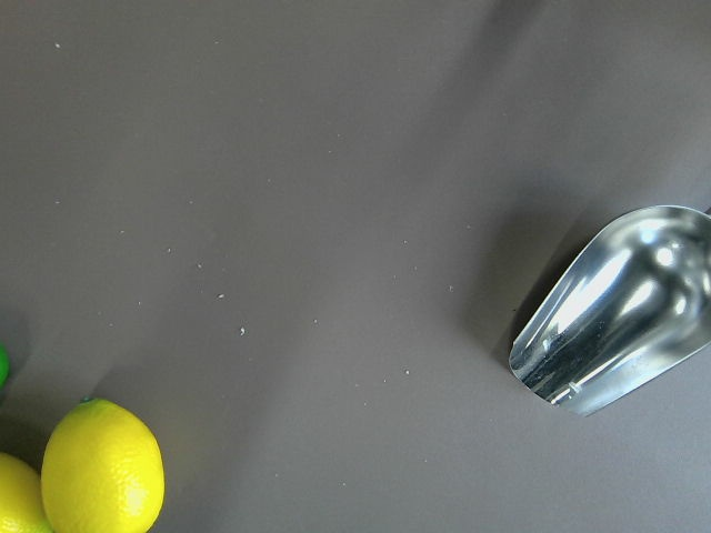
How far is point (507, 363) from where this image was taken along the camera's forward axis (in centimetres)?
34.6

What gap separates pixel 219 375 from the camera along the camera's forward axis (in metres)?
0.344

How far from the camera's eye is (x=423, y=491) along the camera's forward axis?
0.348 m

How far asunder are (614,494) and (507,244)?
187 millimetres

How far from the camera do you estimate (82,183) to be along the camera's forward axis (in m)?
0.337

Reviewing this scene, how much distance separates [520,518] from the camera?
0.350 metres

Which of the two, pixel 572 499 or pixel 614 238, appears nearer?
pixel 614 238

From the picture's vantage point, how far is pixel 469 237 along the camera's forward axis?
0.343 meters

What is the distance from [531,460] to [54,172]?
14.62 inches

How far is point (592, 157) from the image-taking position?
34.2 centimetres

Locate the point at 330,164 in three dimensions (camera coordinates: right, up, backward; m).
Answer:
(-0.017, 0.066, -0.339)

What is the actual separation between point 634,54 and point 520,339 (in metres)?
0.204

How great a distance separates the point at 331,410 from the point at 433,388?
0.070 metres

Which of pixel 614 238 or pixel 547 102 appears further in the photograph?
pixel 547 102

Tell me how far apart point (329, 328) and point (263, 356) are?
0.048 metres

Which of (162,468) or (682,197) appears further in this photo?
(682,197)

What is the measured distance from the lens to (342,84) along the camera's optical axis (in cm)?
33.8

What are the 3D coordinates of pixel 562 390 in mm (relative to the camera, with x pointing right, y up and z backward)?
(134, -82, -334)

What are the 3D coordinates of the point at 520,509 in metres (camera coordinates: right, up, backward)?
(0.111, -0.167, -0.350)

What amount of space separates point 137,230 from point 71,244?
4.4cm

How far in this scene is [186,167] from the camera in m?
0.338
